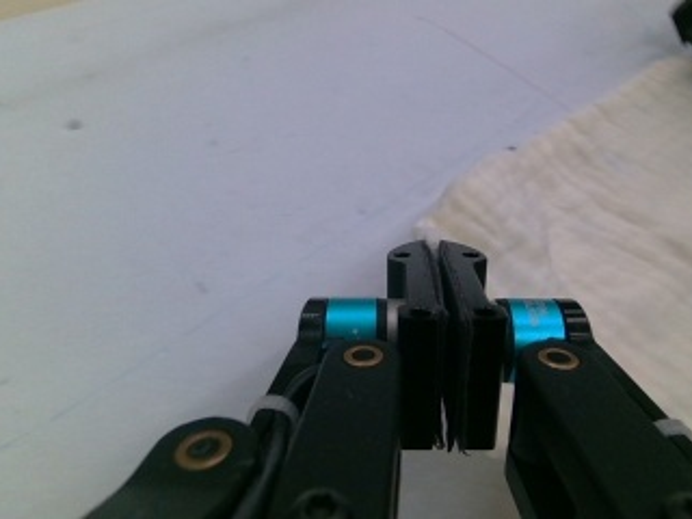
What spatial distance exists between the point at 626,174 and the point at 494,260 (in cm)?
8.8

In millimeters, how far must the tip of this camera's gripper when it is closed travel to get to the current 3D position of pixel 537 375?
48

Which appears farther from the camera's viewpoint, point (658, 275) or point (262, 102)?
point (262, 102)

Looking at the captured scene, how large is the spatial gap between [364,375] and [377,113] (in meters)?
0.18

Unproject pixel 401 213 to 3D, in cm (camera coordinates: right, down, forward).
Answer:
(2.2, -1.9, 18.6)

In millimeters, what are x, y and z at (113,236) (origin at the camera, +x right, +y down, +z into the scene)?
(-83, -8, 175)

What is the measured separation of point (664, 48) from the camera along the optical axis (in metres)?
0.27

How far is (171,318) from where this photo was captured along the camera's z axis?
157mm

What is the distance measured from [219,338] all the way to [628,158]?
0.20 metres

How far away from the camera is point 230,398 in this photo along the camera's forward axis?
143mm

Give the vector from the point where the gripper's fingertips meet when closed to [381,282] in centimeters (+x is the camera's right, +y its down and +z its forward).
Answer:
(-0.7, 0.1, 5.5)

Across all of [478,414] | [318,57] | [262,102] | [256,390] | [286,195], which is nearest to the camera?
[478,414]

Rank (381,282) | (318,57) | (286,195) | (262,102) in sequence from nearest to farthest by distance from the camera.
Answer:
(381,282) → (286,195) → (262,102) → (318,57)

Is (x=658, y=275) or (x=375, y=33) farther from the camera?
(x=375, y=33)

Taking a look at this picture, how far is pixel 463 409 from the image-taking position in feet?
0.26

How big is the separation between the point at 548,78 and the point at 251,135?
6.29 inches

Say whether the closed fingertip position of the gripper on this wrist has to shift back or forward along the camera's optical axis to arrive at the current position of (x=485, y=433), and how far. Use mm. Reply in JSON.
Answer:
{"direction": "back", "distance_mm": 32}

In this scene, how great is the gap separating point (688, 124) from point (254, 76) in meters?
0.22

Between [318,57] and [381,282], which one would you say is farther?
[318,57]

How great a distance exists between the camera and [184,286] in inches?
6.46

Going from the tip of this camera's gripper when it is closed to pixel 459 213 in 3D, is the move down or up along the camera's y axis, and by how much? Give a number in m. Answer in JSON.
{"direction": "up", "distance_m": 0.026}

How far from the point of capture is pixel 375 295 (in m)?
0.16

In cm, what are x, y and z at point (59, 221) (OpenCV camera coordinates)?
(-10.3, -1.4, 17.8)

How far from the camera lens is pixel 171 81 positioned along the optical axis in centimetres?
22.8

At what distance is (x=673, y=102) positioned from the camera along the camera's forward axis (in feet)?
0.78

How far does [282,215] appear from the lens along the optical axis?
0.601ft

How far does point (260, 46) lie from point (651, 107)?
0.21m
